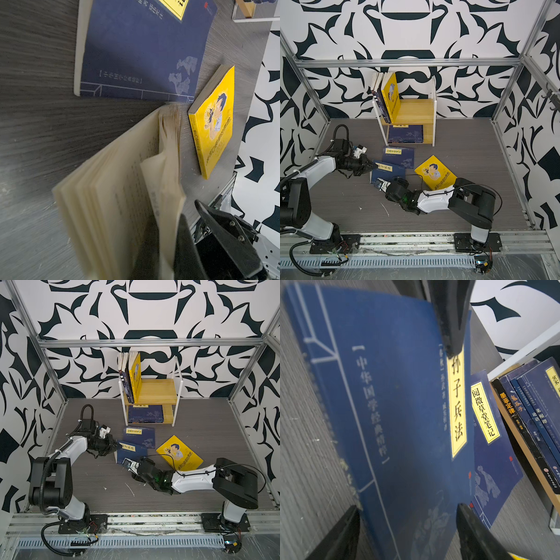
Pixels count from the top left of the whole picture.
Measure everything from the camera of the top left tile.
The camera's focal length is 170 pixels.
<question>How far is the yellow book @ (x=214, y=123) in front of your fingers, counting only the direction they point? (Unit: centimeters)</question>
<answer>26.4 cm.</answer>
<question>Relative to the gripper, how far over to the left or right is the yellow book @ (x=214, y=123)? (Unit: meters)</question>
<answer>For the yellow book @ (x=214, y=123): 0.105 m right.</answer>
